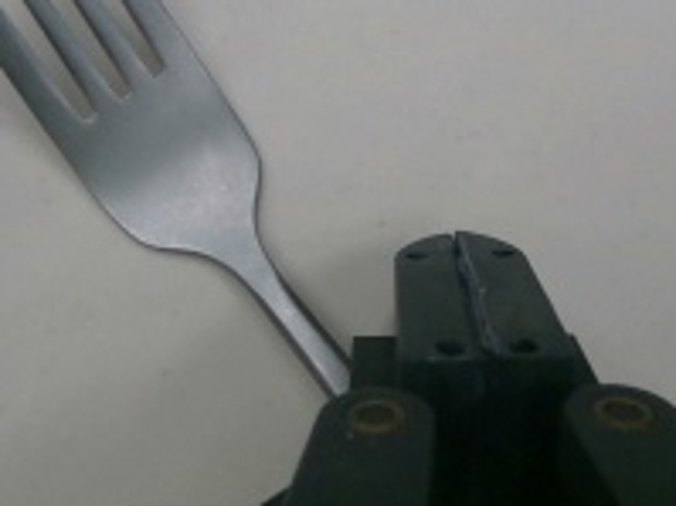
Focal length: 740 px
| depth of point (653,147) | 4.8 inches |
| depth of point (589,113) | 4.8 inches |
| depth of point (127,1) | 4.5 inches |
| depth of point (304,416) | 4.3 inches |
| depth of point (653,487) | 2.3 inches |
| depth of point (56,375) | 4.1 inches |
